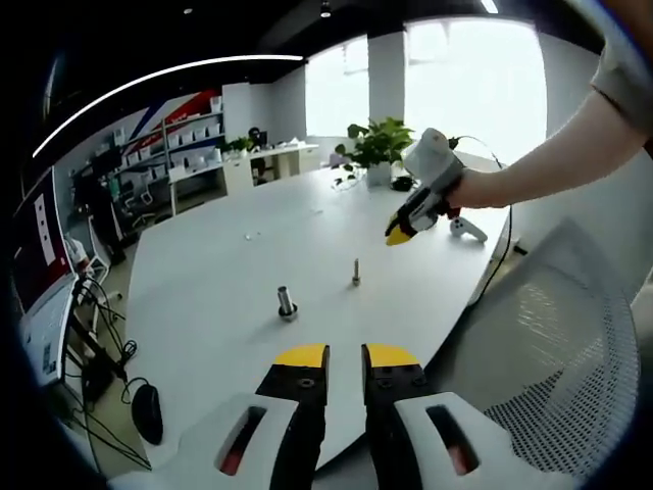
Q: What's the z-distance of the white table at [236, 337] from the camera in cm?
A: 33.0 cm
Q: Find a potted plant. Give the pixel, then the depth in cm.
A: [380, 148], 95.2 cm
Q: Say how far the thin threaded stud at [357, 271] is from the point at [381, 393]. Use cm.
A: 36.7 cm
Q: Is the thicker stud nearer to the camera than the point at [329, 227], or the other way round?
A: The thicker stud
